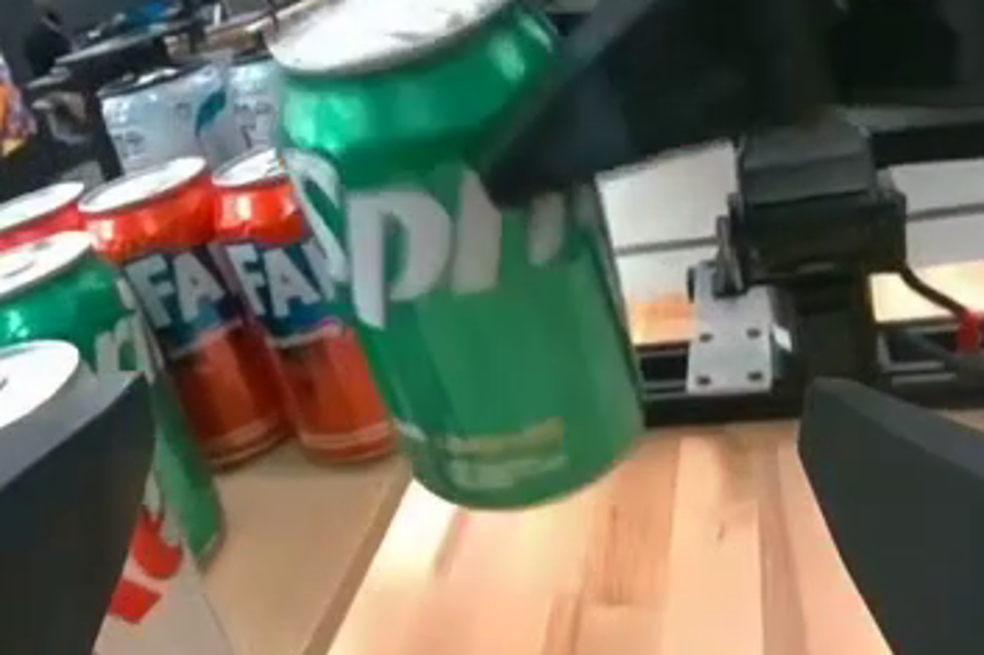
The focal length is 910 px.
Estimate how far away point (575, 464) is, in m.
0.21
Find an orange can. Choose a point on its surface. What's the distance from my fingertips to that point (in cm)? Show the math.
Where the fingertips would meet: pixel (482, 414), depth ≈ 11.0 cm
Orange can: pixel (274, 260), depth ≈ 32.6 cm
Ahead = object depth - fingertip depth = 32.6 - 11.0 = 21.6 cm
Right of the fingertips ≈ -5.5 cm
Down from the fingertips ≈ -1.8 cm
Total distance = √(ahead² + right² + down²) = √(21.6² + (-5.5)² + (-1.8)²) = 22.4 cm
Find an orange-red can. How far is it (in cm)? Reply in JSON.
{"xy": [9, 221], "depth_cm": 37.7}
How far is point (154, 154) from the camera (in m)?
0.40
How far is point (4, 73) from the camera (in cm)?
526.5
